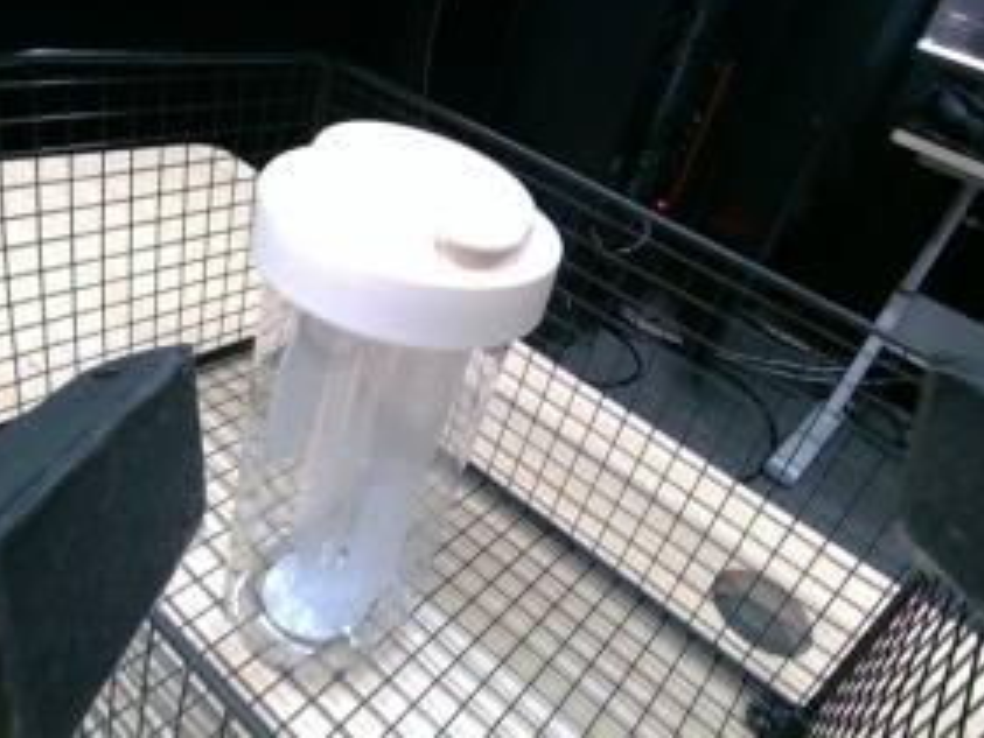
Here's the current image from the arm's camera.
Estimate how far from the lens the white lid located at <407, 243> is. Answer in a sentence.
The range from the camera to the white lid located at <407, 243> is 18.3 cm.
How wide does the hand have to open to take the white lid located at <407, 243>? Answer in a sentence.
To grasp the white lid located at <407, 243>, the gripper must open about 8.0 cm.
